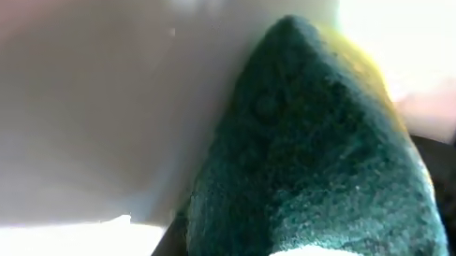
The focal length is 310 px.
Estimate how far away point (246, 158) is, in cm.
7.2
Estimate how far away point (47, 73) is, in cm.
6.2
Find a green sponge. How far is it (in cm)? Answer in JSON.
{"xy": [312, 180], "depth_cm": 6.6}
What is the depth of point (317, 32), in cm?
7.8
